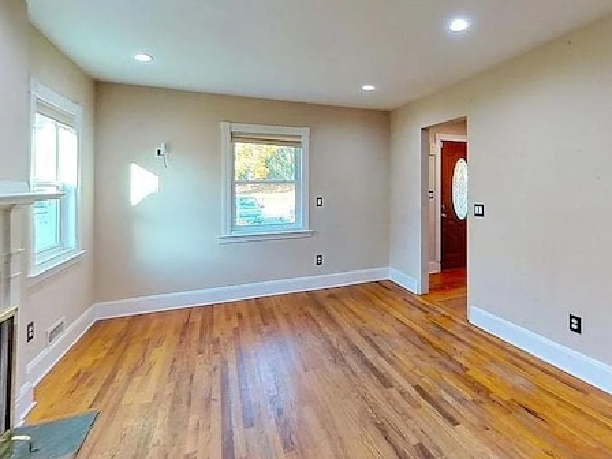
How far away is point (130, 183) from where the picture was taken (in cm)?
427

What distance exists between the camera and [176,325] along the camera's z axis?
395cm

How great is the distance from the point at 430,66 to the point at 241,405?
3.10m

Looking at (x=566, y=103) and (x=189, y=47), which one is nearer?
(x=566, y=103)

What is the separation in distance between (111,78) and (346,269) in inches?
135

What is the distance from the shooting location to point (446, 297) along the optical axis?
4.54 meters

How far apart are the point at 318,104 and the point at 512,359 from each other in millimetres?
3652

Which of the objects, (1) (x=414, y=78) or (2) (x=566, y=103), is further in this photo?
(1) (x=414, y=78)

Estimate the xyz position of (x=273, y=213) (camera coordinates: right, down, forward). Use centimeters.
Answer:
(-38, -20, 499)

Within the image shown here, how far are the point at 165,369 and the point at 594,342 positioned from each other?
10.0 feet

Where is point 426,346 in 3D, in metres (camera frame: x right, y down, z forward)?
(1.04, 1.00, 3.16)

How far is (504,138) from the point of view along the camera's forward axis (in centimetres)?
316

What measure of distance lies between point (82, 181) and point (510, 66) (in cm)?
397

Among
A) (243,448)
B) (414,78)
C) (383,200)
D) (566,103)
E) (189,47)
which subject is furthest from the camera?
(383,200)

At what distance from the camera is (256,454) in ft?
6.40

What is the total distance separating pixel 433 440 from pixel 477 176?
247cm

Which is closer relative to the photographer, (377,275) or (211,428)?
(211,428)

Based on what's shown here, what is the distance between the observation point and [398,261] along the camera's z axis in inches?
206

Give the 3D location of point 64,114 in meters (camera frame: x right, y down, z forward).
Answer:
(-1.93, -0.94, 3.39)

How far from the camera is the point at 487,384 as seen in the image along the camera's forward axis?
2.47 m

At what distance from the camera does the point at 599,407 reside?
2114 millimetres

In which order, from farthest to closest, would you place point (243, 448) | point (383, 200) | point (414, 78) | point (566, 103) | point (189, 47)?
point (383, 200), point (414, 78), point (189, 47), point (566, 103), point (243, 448)

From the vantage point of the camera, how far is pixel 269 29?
2.68 metres
